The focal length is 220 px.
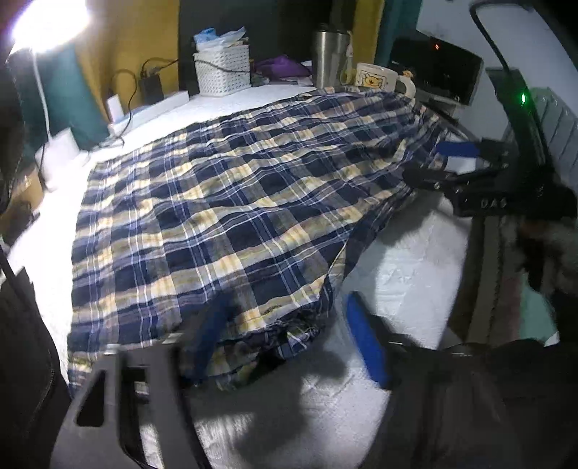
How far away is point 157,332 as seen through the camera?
0.104 meters

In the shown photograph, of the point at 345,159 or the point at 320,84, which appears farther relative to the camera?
the point at 320,84

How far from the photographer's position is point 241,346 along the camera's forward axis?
101 mm

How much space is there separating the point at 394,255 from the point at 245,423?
0.156 meters

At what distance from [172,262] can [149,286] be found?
23 millimetres

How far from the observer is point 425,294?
139mm

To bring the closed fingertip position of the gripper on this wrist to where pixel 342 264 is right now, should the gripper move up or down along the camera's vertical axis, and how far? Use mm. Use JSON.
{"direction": "up", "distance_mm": 20}

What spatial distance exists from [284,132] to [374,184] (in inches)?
4.92

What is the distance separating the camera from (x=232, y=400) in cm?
9.5

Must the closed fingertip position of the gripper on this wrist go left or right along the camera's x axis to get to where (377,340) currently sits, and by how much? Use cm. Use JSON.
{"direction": "right", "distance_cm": 3.6}

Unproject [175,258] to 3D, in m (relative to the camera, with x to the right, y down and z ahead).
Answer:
(-0.077, 0.013, 0.138)

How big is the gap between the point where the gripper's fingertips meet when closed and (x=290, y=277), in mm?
13

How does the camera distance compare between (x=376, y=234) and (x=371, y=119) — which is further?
(x=371, y=119)

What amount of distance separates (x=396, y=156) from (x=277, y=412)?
0.854 ft

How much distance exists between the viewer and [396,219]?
184 mm

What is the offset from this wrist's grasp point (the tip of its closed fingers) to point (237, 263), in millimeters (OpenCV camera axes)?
(-30, -20, 3)

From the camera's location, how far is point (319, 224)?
0.151 metres

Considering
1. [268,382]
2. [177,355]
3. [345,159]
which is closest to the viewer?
[177,355]

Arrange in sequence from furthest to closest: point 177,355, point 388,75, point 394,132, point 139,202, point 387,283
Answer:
point 388,75 → point 394,132 → point 139,202 → point 387,283 → point 177,355

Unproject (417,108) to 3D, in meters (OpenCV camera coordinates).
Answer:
(0.213, -0.215, 0.270)

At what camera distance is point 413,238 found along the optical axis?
172 millimetres

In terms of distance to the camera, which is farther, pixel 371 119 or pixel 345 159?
pixel 371 119

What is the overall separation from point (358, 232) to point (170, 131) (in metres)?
0.327

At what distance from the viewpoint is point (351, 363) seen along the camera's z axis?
111 mm

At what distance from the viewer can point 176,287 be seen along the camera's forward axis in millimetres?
123

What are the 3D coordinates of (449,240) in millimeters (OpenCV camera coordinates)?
(156, 1, 172)

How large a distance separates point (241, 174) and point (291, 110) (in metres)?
0.152
